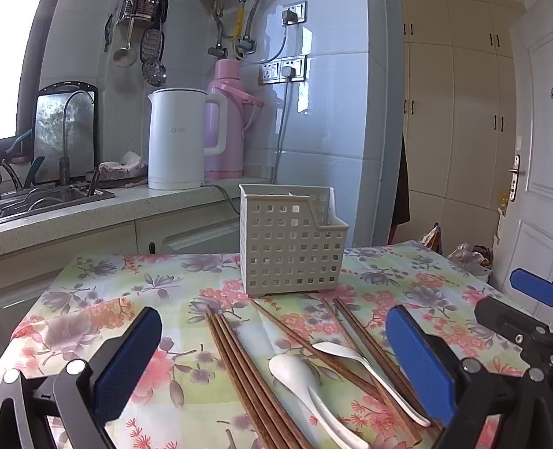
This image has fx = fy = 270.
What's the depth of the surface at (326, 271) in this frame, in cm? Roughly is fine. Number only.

39

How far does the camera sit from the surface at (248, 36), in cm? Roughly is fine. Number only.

78

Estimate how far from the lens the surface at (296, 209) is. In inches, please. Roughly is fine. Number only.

14

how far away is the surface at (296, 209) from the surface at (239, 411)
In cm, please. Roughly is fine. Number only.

24

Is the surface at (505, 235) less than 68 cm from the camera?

no

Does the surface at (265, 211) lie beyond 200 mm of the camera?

yes

